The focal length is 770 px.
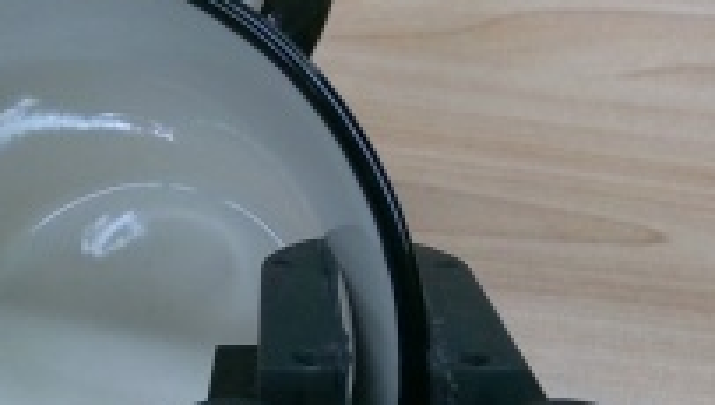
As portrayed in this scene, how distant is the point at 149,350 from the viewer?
0.137 meters

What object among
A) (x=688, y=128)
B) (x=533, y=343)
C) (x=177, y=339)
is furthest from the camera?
(x=688, y=128)

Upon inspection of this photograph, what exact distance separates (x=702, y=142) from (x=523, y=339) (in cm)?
7.2

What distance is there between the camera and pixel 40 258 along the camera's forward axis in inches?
5.09

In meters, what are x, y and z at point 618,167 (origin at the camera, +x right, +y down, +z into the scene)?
(0.065, -0.009, 0.201)

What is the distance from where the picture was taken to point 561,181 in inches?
7.81

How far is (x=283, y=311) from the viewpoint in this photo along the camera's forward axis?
8.5cm

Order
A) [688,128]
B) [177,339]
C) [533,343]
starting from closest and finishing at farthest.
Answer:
[177,339]
[533,343]
[688,128]

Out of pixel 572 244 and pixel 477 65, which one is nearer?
pixel 572 244

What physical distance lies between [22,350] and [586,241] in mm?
131

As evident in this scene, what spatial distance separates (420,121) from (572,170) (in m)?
0.040

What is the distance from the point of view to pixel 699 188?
0.651ft

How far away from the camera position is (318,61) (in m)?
0.212

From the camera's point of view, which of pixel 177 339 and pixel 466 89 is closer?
pixel 177 339

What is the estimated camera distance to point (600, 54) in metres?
0.215

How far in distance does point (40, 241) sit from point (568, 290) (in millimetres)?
120

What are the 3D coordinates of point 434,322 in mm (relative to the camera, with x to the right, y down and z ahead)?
(8, 13, 85)

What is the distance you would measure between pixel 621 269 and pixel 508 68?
0.203ft

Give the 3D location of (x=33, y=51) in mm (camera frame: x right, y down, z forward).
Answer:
(-42, -20, 98)

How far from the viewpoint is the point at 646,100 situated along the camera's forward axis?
0.687 ft

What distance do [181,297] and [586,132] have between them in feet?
0.392

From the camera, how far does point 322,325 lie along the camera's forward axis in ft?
0.270

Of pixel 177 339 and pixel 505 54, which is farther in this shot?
pixel 505 54
